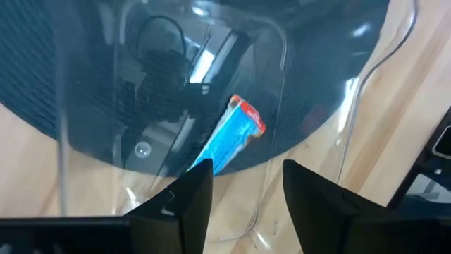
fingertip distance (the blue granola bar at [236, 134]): 8 centimetres
